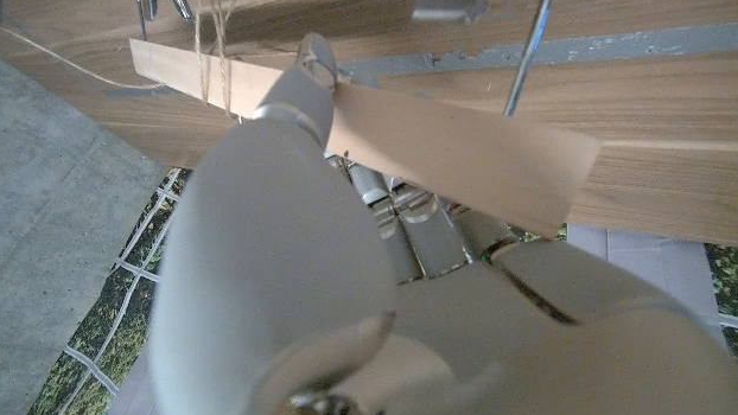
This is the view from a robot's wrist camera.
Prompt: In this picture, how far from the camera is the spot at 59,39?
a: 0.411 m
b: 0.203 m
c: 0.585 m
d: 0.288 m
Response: a: 0.411 m

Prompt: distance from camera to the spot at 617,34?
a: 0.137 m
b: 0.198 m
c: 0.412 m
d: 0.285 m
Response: b: 0.198 m

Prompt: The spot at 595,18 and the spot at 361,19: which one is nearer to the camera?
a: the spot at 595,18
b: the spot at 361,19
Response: a: the spot at 595,18

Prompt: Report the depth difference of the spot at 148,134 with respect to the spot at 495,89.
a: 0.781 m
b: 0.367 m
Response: b: 0.367 m

